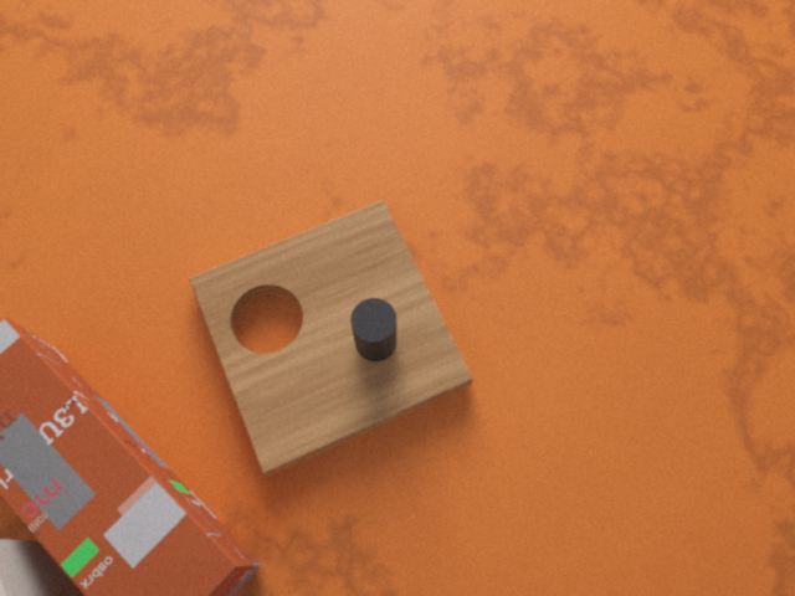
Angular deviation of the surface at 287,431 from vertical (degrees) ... 90
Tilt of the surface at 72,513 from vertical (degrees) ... 90
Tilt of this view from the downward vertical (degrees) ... 20
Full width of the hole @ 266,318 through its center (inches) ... 1.1
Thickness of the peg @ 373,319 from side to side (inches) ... 0.6
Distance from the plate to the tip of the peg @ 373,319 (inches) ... 1.1
